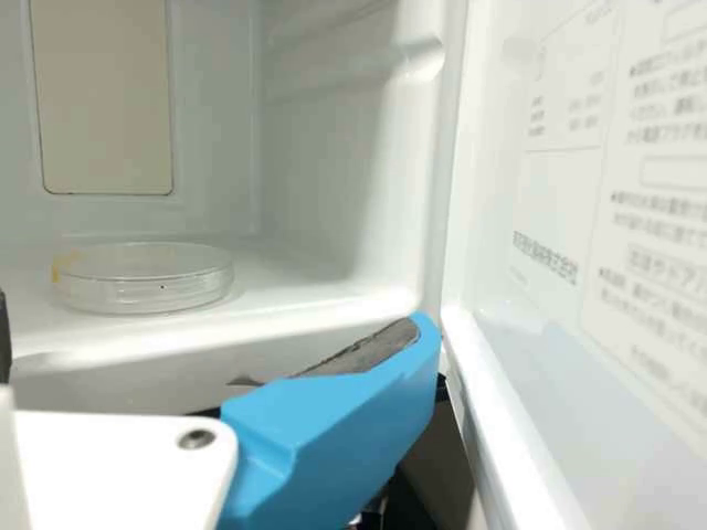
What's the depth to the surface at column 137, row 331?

23.1cm

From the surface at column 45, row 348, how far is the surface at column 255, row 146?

30.1cm

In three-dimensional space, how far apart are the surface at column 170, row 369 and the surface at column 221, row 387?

2.4cm

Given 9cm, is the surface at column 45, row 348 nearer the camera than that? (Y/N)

N

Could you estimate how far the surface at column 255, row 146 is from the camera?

47.2cm

